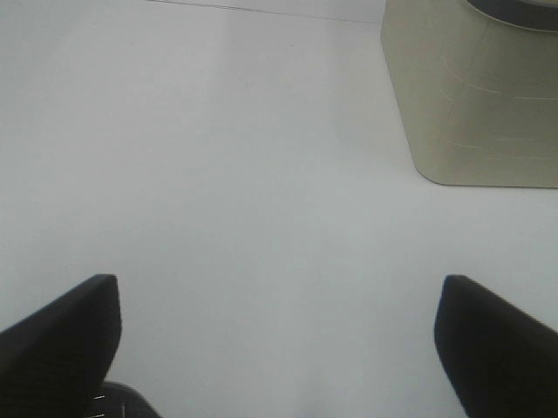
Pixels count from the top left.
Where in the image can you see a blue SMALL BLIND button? no blue SMALL BLIND button in view
The spot at pixel (191, 72) vs the spot at pixel (472, 352): is the first one nearer the camera? (Y/N) N
Estimate depth: the beige bin at (474, 96). approximately 37.5 cm
